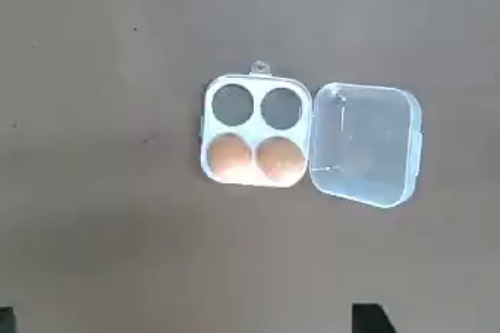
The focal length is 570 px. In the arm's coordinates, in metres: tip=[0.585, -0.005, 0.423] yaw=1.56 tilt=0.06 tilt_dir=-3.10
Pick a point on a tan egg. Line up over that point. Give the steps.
Tan egg: pixel (282, 159)
Going straight down, the gripper lands at: (214, 146)
Gap right in the image ≈ 0.062 m
Gap up in the image ≈ -0.012 m
Image right, in the arm's axes = (cos(yaw), sin(yaw)) = (cos(1.56), sin(1.56)) = (0.011, 1.000)
Image up, in the arm's axes = (-sin(yaw), cos(yaw)) = (-1.000, 0.011)
Move = gap right · image right + gap up · image up = 0.062 · (0.011, 1.000) + (-0.012) · (-1.000, 0.011) = (0.013, 0.062) m
Goal = tip + move = (0.585, -0.005) + (0.013, 0.062) = (0.598, 0.057) m
Length of the move = √(0.013² + 0.062²) = 0.063 m
Lined up to begin with (within 0.02 m)? 0.063 ≥ 0.02, so no
